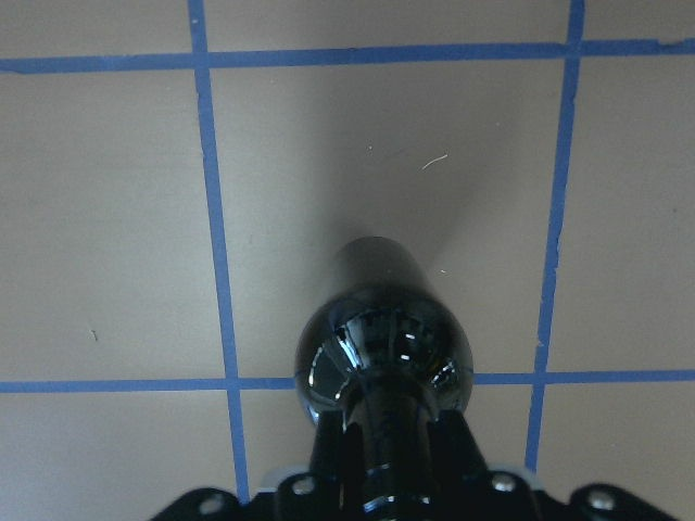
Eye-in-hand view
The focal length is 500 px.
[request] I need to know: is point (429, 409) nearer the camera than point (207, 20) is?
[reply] yes
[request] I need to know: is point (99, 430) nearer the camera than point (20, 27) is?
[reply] no
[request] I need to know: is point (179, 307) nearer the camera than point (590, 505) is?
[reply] no
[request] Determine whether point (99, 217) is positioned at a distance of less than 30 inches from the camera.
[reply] yes
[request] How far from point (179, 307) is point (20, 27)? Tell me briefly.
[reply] Around 8.4 inches, point to point.
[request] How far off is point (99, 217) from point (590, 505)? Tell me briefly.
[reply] About 13.9 inches apart.
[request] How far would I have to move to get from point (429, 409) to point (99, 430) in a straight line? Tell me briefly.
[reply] I get 14.0 inches.
